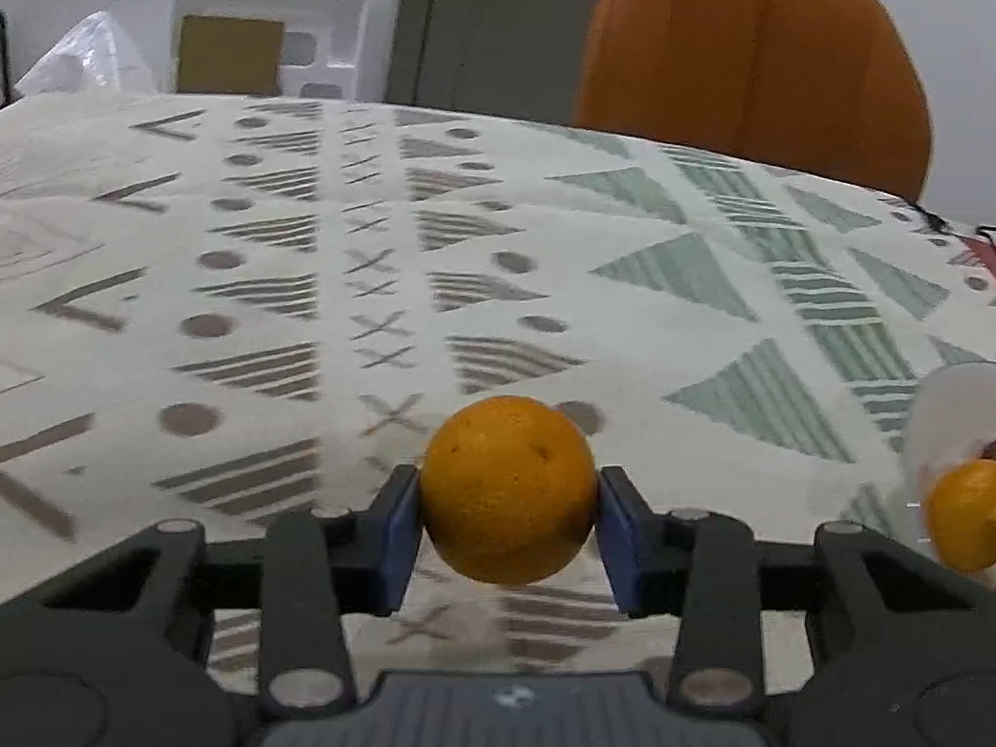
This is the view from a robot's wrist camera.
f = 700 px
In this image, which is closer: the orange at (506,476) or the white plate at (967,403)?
orange
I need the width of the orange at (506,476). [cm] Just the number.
3.4
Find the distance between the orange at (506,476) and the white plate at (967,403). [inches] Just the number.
8.5
